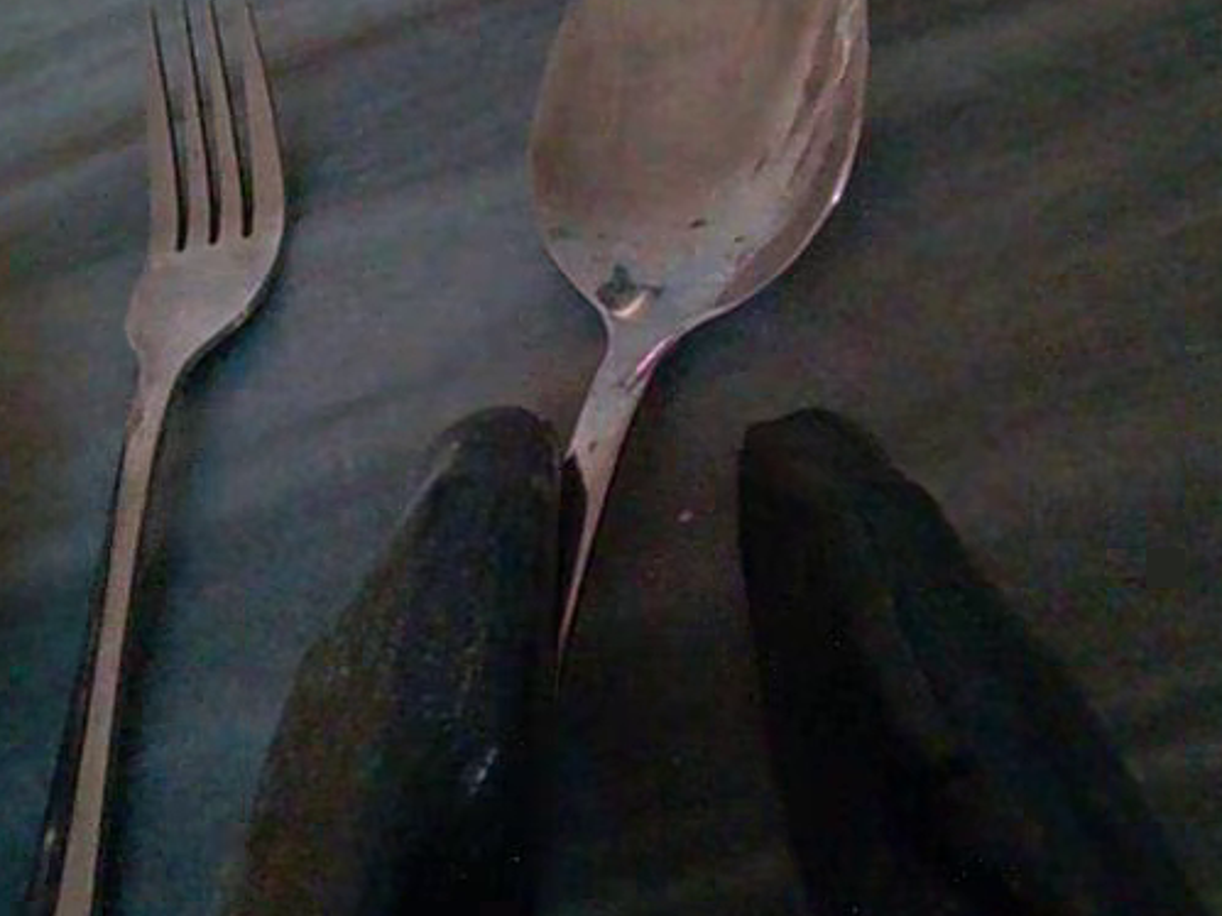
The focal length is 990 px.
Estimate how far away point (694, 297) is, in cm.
11.6
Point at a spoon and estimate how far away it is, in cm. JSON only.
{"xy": [706, 72], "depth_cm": 12.4}
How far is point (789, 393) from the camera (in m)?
0.105
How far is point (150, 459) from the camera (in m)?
0.120
